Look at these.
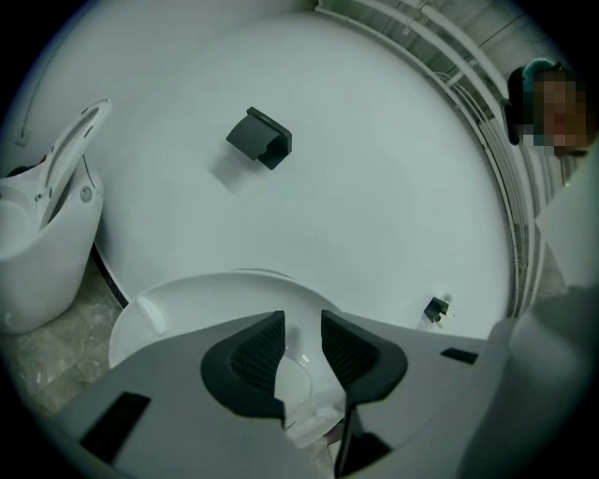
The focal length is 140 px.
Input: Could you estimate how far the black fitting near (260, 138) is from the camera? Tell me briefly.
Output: Around 34.5 centimetres.
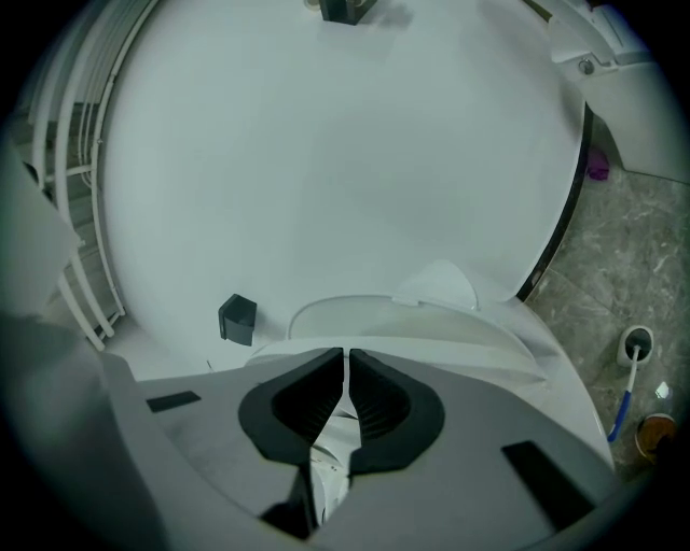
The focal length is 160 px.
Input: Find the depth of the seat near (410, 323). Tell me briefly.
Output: I'd estimate 19.3 centimetres.
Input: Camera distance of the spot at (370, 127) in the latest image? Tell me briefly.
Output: Approximately 31.8 centimetres.
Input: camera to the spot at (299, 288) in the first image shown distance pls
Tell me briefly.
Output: I'd say 22.3 centimetres.
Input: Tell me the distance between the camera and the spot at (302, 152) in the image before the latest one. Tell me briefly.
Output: Looks like 45.7 centimetres.
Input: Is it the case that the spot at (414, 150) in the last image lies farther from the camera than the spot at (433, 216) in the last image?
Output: No.
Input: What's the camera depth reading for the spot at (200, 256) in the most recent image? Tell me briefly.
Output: That's 50.5 centimetres.
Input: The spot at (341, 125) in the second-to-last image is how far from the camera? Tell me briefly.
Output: Its depth is about 46.6 centimetres.
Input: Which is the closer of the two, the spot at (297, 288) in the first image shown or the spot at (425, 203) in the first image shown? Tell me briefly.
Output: That's the spot at (297, 288) in the first image shown.
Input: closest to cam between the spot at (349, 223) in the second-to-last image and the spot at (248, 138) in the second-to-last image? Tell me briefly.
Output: It's the spot at (248, 138) in the second-to-last image.
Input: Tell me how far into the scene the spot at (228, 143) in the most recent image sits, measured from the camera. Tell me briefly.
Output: Its depth is about 34.1 centimetres.
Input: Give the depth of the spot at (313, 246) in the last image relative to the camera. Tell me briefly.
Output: It's 45.9 centimetres away.
